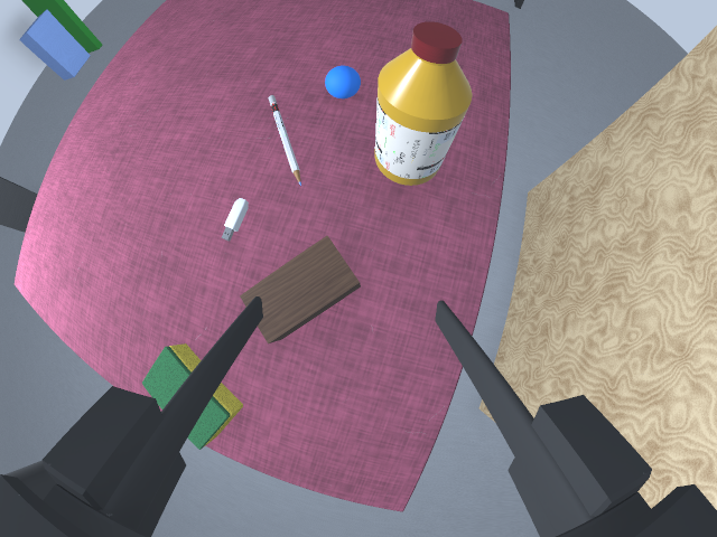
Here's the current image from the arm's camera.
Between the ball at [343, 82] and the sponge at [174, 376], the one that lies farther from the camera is the ball.
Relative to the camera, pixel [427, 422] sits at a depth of 0.24 meters.
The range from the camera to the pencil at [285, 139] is 0.28 meters.
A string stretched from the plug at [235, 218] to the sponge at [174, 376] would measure 0.16 meters.
